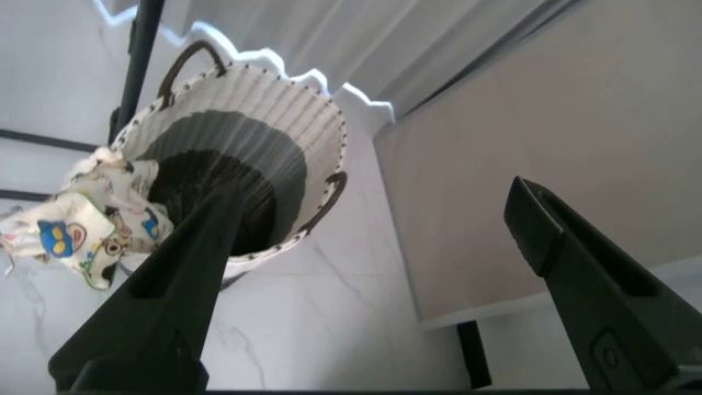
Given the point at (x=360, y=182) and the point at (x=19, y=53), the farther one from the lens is the point at (x=360, y=182).
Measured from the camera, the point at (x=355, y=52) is 133 cm away.
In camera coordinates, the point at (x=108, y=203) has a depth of 43 cm.
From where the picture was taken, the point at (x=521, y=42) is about 117 cm away.
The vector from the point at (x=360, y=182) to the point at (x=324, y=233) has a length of 30 cm.
